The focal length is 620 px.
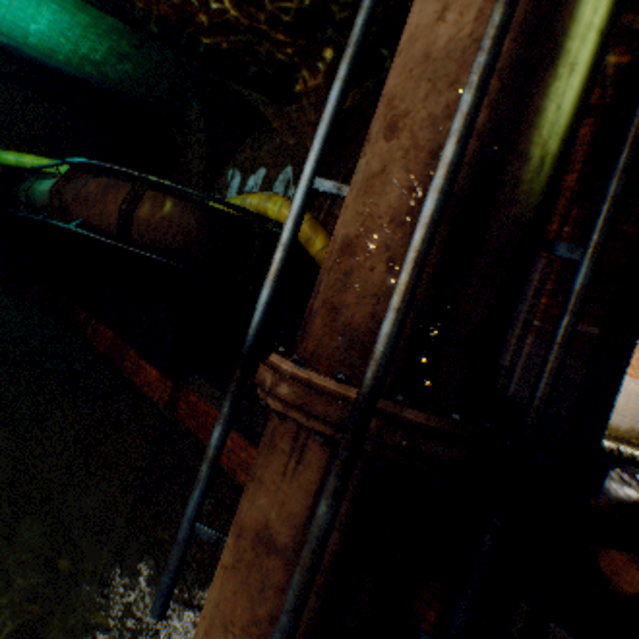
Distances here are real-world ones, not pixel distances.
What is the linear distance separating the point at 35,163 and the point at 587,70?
14.0m

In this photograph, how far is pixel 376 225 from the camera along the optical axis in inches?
124

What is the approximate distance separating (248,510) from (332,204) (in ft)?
27.4

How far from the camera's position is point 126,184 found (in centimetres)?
889

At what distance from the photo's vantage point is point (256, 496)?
3.24 m

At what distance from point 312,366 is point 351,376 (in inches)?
9.0

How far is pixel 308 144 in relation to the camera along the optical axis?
36.5 feet

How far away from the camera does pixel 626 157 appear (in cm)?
339

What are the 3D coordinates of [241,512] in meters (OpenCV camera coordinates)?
(-0.45, 1.04, 3.36)

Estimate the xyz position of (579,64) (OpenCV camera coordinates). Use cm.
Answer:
(119, -122, 317)

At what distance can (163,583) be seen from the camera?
3.59 meters

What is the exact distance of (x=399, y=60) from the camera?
3361 mm

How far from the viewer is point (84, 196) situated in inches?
355

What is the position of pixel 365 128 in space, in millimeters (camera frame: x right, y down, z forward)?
(664, -3249, 10710)

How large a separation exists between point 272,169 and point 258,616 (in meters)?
11.2

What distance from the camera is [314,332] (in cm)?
324
